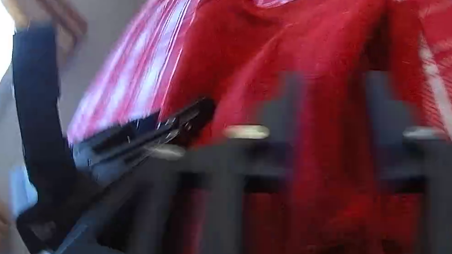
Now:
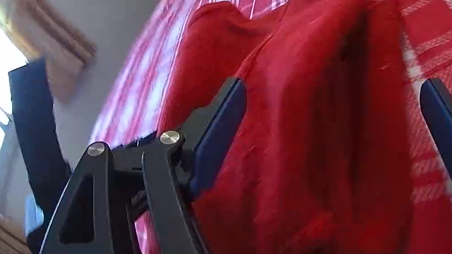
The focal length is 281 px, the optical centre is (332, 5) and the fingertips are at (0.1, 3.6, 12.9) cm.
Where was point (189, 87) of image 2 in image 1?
[193, 72]
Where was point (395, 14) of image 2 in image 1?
[413, 15]
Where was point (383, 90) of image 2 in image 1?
[402, 83]
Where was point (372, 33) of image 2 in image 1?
[393, 31]
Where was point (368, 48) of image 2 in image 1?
[390, 45]
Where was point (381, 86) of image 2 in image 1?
[400, 80]
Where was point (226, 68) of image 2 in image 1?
[234, 54]
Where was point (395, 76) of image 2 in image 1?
[414, 73]
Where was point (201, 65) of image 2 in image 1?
[205, 51]
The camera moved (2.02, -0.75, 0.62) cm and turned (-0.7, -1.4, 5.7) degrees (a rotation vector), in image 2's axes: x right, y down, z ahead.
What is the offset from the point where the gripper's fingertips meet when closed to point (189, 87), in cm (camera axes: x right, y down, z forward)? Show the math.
Same point in image 1: (193, 72)
Lens distortion: too large to triangulate
Depth by eye ≈ 21.0 cm
Right of the camera ≈ -12.2 cm
Down from the camera ≈ 7.0 cm
From the fingertips = (right, down, depth) - fingertips = (-12.2, 7.0, 21.0) - (0.1, 3.6, 12.9) = (-12.3, 3.4, 8.1) cm
Would closing now pinch that exact spot? no
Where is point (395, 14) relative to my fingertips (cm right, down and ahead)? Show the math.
Same point in image 1: (413, 15)
Lens distortion: too large to triangulate
Depth by eye ≈ 18.7 cm
Right of the camera = (x - centre x) × depth / focal length = (395 - 332) × 18.7 / 281 = 4.2 cm
Down from the camera = (y - centre y) × depth / focal length = (14 - 5) × 18.7 / 281 = 0.6 cm
From the fingertips = (right, down, depth) - fingertips = (4.2, 0.6, 18.7) - (0.1, 3.6, 12.9) = (4.1, -3.0, 5.8) cm
Would closing now pinch that exact spot? no
